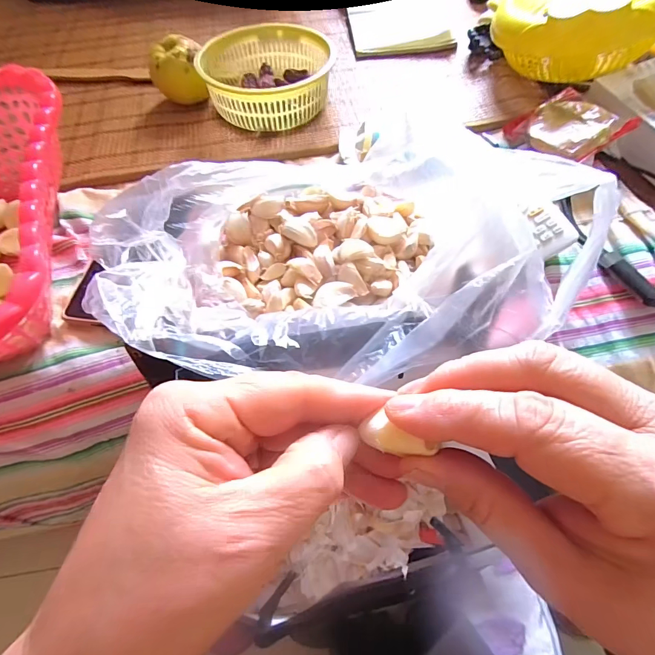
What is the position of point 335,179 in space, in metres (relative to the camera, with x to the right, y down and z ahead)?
(0.008, -0.142, 0.381)

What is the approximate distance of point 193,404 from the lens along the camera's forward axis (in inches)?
5.11

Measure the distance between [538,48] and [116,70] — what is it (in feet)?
1.72

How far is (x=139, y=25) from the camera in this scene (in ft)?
2.01

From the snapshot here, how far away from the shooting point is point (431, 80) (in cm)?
50.9

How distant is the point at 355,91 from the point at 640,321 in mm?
408

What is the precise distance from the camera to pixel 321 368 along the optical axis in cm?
22.8

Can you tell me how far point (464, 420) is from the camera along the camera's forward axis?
0.397 feet

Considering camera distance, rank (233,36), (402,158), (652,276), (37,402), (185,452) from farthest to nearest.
(233,36) > (402,158) > (652,276) > (37,402) > (185,452)

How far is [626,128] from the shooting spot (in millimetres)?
378

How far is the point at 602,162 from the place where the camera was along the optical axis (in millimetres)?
406

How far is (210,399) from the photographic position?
0.13 m

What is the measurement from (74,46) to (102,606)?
74.4cm

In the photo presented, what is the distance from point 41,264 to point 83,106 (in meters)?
0.34

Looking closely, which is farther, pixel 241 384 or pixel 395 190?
pixel 395 190

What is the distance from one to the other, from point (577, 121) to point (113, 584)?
1.653 ft

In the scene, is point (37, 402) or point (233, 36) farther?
point (233, 36)

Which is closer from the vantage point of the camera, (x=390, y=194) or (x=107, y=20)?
(x=390, y=194)

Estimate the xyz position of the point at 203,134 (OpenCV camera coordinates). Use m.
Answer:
(-0.143, -0.223, 0.459)

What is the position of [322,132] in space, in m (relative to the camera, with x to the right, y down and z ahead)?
(-0.006, -0.220, 0.449)

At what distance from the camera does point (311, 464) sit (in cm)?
12.8

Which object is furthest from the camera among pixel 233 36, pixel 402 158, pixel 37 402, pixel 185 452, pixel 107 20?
pixel 107 20

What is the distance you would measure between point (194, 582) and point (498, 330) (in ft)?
0.53
